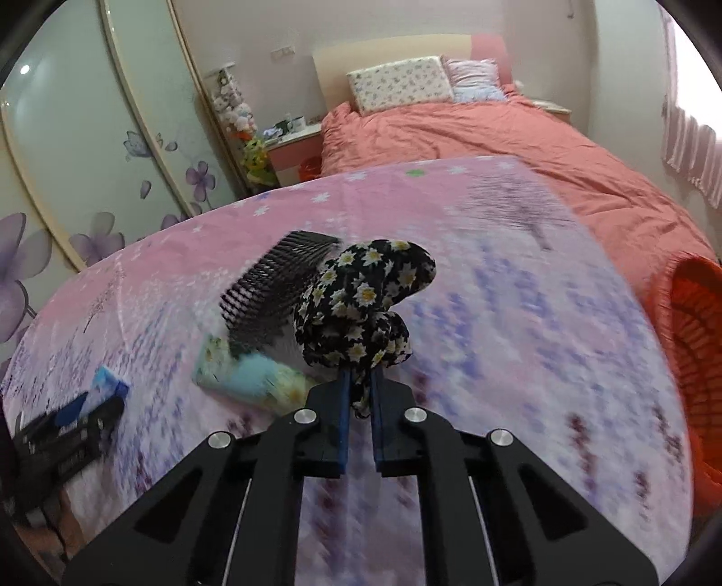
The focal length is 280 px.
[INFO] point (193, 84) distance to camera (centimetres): 131.4
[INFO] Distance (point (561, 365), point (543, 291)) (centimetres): 5.3
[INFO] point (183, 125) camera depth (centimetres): 127.5
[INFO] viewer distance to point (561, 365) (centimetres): 12.0
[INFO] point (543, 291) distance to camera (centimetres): 15.3
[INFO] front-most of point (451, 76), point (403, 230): point (403, 230)
